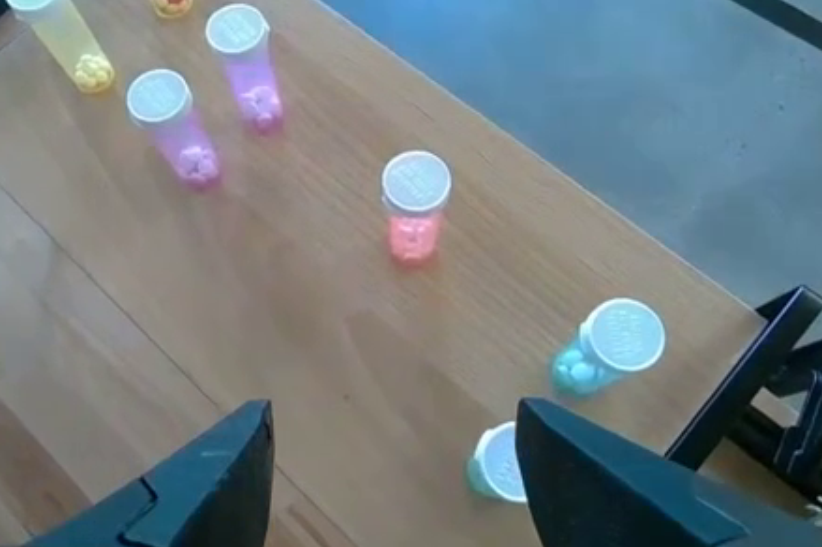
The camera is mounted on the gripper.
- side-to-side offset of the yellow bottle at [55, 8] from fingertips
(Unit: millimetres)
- left: 145 millimetres
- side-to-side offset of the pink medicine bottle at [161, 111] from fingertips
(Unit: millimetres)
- left: 88 millimetres
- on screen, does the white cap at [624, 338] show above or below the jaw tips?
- above
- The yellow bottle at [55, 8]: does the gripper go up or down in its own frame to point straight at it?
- up
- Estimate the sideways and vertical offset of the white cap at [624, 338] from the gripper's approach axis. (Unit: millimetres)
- right: 85 millimetres, then down: 25 millimetres
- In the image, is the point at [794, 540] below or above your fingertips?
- below
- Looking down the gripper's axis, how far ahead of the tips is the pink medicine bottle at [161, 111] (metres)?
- 0.169 metres
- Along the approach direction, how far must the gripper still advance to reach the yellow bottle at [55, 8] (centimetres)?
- 21.3 centimetres
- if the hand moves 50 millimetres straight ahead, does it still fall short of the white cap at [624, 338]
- yes
